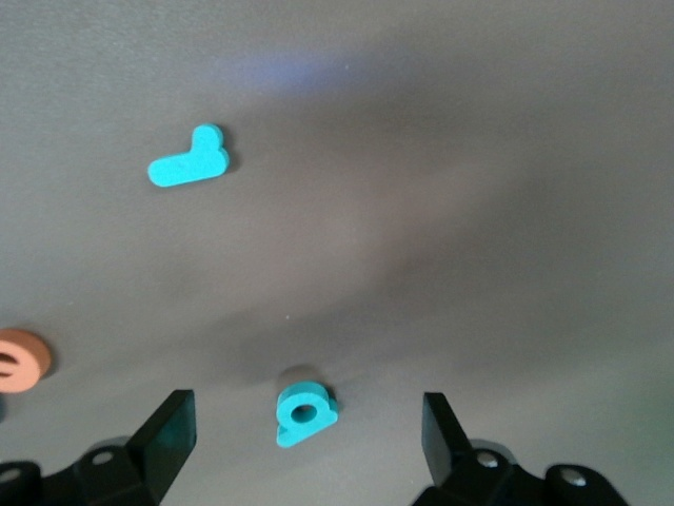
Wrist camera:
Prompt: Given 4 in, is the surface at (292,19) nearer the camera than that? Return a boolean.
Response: false

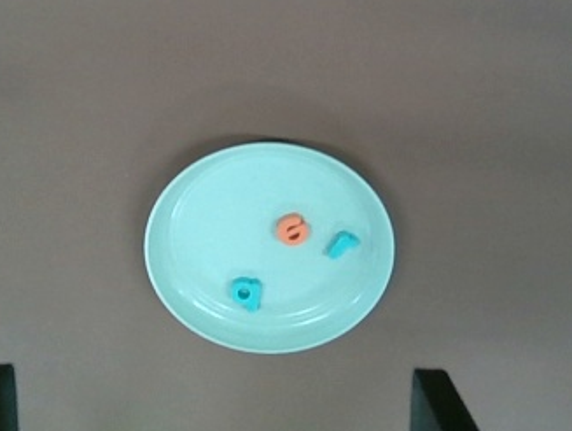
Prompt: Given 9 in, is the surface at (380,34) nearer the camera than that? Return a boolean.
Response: false

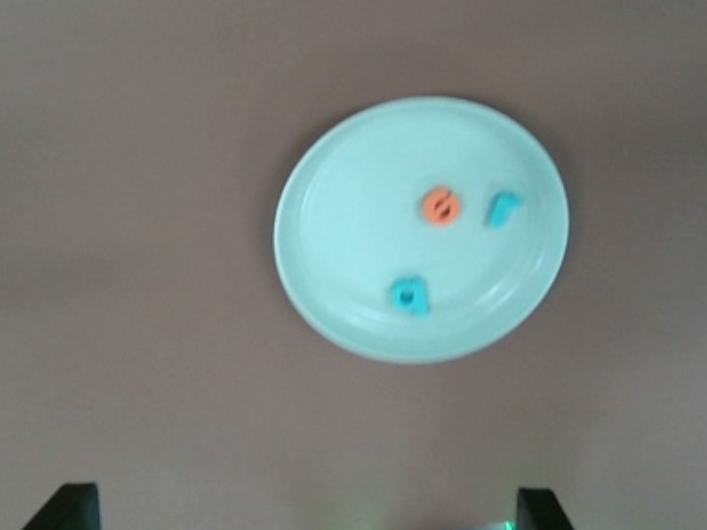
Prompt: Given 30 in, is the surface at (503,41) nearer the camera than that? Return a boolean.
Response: true

